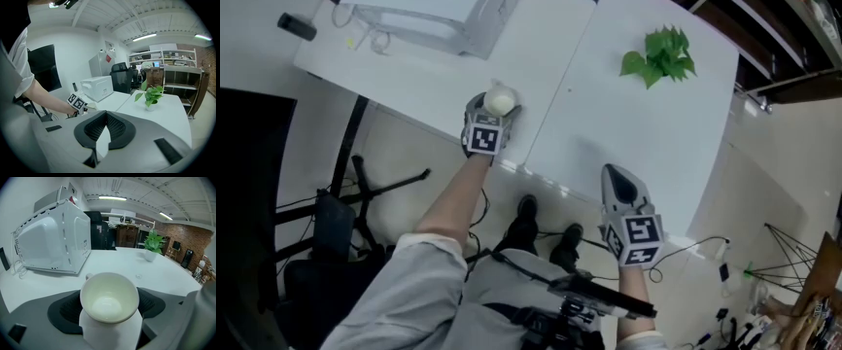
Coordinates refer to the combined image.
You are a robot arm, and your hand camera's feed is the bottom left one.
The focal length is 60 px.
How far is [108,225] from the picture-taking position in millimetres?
706

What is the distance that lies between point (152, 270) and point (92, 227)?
0.800m

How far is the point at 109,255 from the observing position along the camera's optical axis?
1.381 feet

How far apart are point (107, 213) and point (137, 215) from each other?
379.0 cm

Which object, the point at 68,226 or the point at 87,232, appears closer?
the point at 68,226

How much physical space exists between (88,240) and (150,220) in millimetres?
7033

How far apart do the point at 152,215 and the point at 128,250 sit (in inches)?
190.16

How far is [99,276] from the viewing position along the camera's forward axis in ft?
0.329

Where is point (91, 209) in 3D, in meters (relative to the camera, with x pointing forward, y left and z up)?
(2.928, 1.091, 3.577)

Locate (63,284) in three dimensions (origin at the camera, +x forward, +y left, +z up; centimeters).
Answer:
(17.1, 16.0, -7.6)

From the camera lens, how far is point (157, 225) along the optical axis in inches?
140.53

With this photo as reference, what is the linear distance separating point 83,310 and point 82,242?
247 mm

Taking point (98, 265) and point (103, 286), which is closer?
point (103, 286)

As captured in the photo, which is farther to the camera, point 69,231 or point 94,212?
point 94,212

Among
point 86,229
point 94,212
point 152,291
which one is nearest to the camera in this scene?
point 152,291

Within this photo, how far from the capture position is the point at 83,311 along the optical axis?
0.118 meters

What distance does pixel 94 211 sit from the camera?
1.932ft

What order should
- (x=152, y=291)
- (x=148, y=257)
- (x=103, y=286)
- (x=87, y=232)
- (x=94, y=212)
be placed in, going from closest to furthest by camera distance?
(x=152, y=291)
(x=103, y=286)
(x=87, y=232)
(x=148, y=257)
(x=94, y=212)

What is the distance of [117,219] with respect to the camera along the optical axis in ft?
14.126

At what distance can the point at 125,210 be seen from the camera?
271.8 centimetres

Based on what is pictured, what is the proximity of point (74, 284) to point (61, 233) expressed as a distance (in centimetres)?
16.5

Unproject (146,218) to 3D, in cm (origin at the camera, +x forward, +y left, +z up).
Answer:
(411.6, -368.8, 429.0)

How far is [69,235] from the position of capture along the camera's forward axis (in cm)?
13.9
